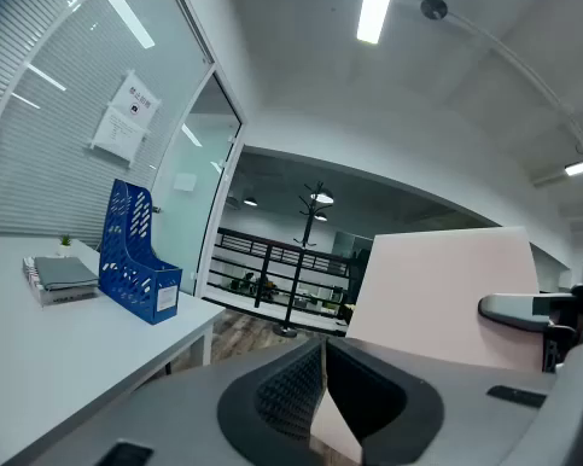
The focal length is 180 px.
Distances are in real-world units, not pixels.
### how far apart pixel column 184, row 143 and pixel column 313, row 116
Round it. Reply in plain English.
About 5 ft.

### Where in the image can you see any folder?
column 444, row 295

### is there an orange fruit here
No.

